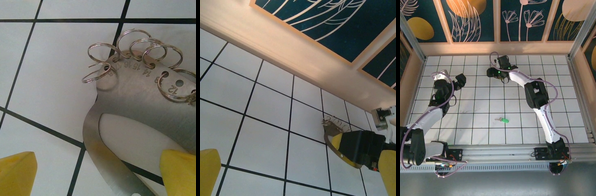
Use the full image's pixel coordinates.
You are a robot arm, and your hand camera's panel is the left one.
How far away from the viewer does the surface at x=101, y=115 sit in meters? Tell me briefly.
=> 0.118 metres, roughly.
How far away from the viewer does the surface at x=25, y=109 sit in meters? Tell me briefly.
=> 0.152 metres, roughly.
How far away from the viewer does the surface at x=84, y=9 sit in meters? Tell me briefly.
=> 0.145 metres, roughly.
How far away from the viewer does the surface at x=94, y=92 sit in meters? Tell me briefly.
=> 0.124 metres, roughly.
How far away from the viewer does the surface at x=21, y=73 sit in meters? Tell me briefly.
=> 0.164 metres, roughly.
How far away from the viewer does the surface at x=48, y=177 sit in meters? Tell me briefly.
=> 0.127 metres, roughly.
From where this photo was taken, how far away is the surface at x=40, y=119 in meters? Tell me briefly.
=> Its depth is about 0.141 metres.
